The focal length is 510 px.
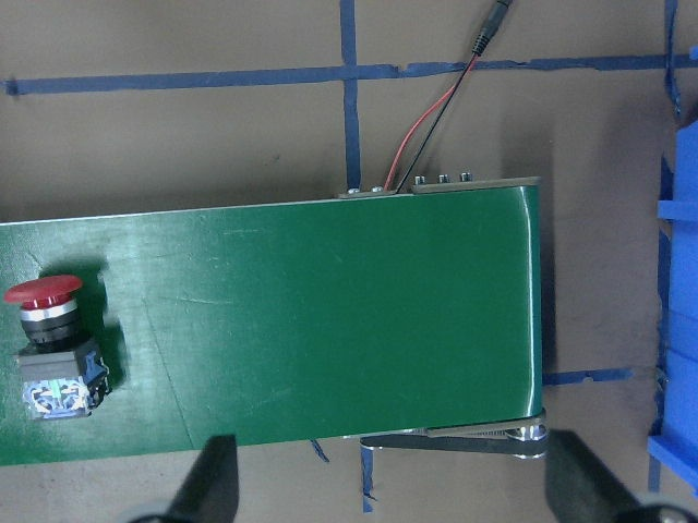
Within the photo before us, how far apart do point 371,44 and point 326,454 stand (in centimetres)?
31.2

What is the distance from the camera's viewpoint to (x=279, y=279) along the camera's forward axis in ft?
1.020

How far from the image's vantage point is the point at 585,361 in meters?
0.401

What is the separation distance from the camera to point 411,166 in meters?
0.360

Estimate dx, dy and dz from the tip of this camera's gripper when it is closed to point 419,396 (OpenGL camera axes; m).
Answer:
(0.032, -0.028, -0.163)

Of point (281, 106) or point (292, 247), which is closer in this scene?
point (292, 247)

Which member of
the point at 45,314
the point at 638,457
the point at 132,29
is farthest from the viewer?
the point at 638,457

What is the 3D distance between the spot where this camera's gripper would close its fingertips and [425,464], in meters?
0.272

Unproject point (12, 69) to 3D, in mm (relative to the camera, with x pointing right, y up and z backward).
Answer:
(-235, 134, -349)

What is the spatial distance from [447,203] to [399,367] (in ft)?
0.353

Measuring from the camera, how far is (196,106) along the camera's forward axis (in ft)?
1.177

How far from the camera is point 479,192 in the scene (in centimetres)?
30.9

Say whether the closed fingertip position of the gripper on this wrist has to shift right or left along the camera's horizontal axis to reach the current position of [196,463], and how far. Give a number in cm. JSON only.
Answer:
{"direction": "left", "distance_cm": 5.1}

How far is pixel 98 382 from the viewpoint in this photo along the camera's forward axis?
0.304 m

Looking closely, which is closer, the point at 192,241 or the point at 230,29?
the point at 192,241

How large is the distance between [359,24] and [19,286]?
27.7cm

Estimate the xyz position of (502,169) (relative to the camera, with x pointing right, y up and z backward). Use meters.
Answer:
(0.112, 0.068, -0.376)

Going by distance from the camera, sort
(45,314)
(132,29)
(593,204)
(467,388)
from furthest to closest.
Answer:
(593,204) > (132,29) > (467,388) > (45,314)

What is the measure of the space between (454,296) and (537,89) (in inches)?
6.76

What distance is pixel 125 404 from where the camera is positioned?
1.040ft

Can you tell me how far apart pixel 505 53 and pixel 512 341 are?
205 millimetres

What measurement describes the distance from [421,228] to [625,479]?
292 millimetres

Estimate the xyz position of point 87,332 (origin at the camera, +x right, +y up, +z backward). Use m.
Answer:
(-0.159, -0.043, -0.306)

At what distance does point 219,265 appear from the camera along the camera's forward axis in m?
0.308

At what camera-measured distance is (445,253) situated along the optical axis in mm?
314

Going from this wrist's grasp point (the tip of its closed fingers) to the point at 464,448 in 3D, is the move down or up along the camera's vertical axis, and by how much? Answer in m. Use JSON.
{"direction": "down", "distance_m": 0.068}

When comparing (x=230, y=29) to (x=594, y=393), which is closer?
(x=230, y=29)
